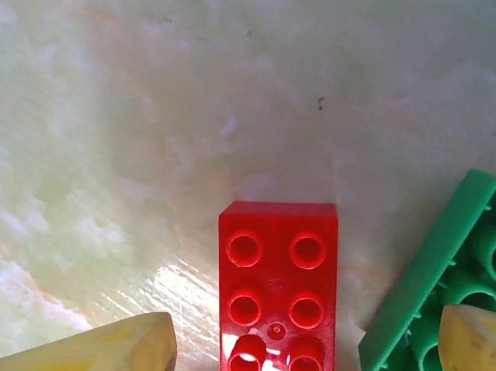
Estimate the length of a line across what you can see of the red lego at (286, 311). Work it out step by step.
Real span ~ 3.0 cm
Opposite edges: (220, 311), (335, 311)
Span in the image = 335 - 220 = 115 px
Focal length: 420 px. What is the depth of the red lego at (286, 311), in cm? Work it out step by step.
Distance = focal length * real span / span in the image = 420 * 3.0 / 115 = 11.0 cm
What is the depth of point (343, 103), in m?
0.123
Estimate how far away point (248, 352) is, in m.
0.109
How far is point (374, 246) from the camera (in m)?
0.127
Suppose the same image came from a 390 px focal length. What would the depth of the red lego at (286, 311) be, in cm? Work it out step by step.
Distance = focal length * real span / span in the image = 390 * 3.0 / 115 = 10.2 cm
